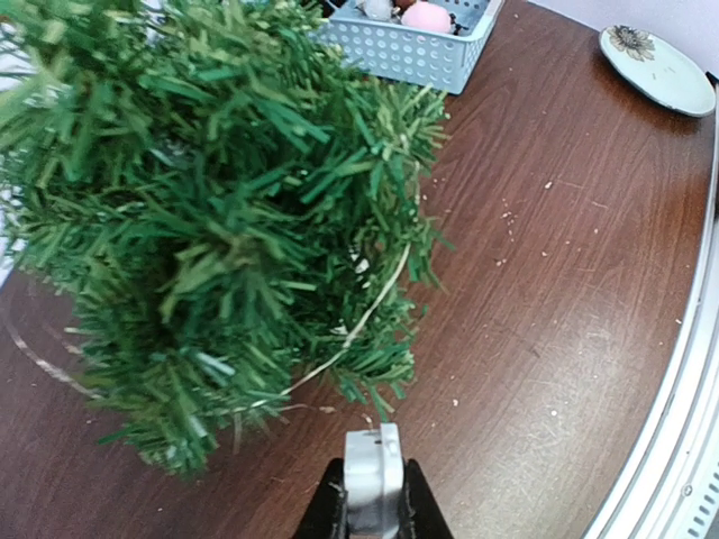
lens-to-spot at pixel <646, 42> distance - 40.3 centimeters.
sensor-to-spot at pixel <515, 78> distance - 39.4 centimeters.
the spot at pixel <493, 227> depth estimate - 32.2 centimeters.
measured depth of the spot at pixel <493, 478> - 24.7 centimeters.
sensor-to-spot at pixel <146, 498> distance - 25.9 centimeters.
depth at the spot at pixel <458, 201> - 33.5 centimeters.
camera range to the spot at pixel <417, 60> - 35.4 centimeters.
